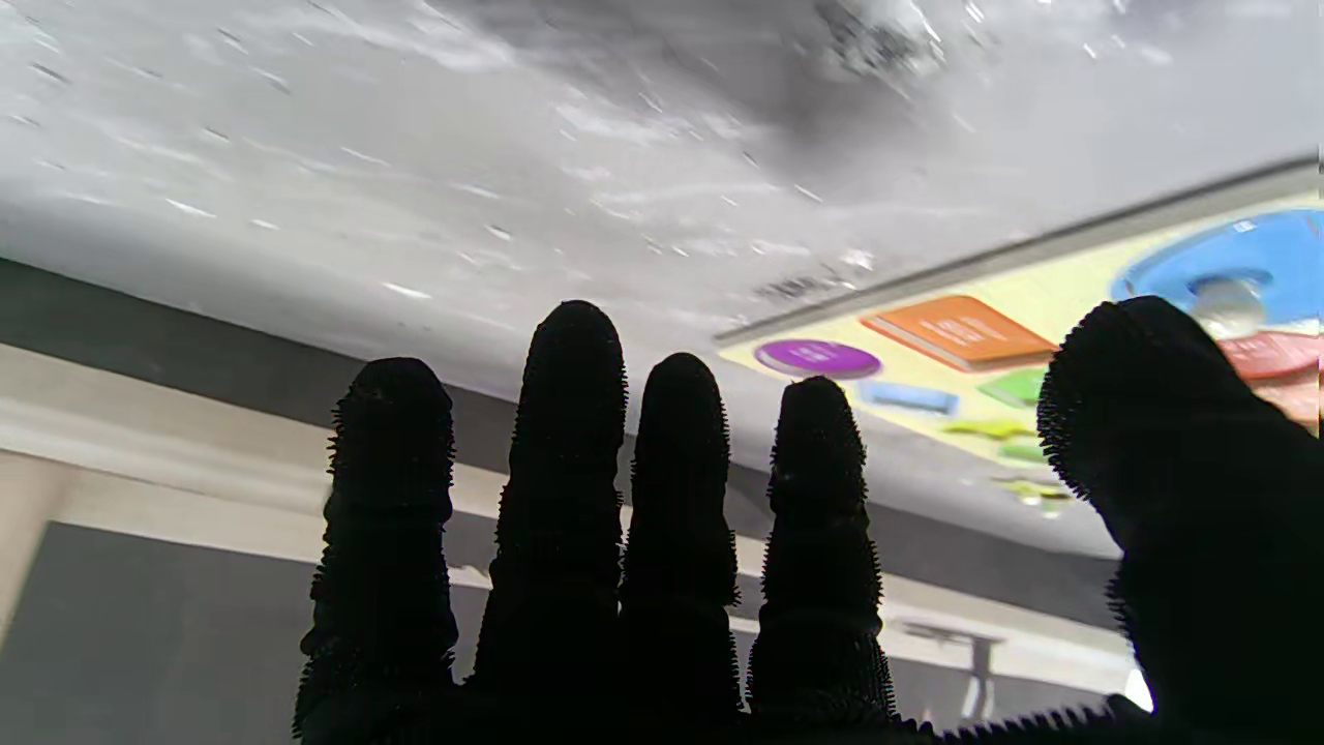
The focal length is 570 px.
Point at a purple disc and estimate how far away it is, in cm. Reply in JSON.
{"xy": [802, 358], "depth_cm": 23.0}
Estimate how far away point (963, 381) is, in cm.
21.8
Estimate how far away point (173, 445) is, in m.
0.388
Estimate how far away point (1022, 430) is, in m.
0.270
